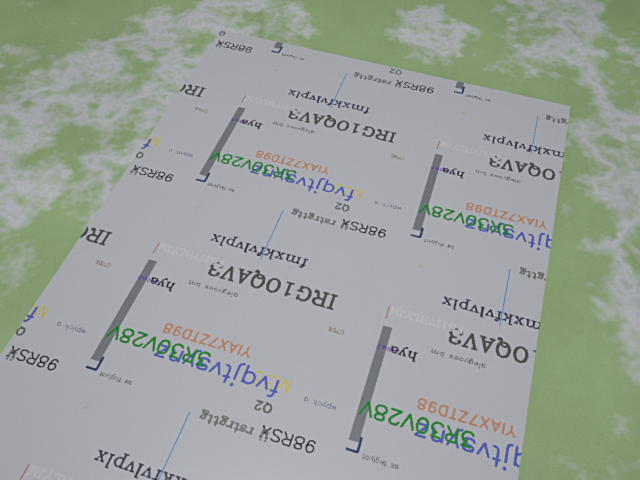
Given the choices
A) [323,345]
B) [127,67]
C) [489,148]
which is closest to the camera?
[323,345]

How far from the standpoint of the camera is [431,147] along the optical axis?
37.1 centimetres

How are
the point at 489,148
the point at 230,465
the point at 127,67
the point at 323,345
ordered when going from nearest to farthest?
the point at 230,465, the point at 323,345, the point at 489,148, the point at 127,67

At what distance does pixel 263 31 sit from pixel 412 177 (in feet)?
0.476

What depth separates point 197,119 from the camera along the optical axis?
379 millimetres

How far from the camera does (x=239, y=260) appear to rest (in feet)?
1.055

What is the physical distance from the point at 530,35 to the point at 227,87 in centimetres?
19.1

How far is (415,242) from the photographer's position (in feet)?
1.086

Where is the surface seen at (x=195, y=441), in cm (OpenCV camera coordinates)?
(-4.7, 7.7, 26.8)

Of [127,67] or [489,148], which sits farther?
[127,67]

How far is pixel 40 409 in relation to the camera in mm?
274

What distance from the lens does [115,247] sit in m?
0.324

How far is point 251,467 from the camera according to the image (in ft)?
0.861

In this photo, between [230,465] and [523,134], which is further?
[523,134]

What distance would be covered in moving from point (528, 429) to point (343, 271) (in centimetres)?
10.3

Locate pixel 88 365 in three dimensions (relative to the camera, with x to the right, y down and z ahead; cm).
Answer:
(-9.4, 5.1, 28.6)

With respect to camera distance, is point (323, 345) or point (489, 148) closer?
point (323, 345)

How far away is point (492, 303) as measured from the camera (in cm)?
31.1

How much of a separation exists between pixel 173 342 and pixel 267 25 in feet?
0.740

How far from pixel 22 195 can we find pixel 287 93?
0.149 metres

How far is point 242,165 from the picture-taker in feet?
1.177

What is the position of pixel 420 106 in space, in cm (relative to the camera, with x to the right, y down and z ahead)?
(5.6, -7.4, 39.1)

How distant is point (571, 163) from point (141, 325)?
23.1 centimetres
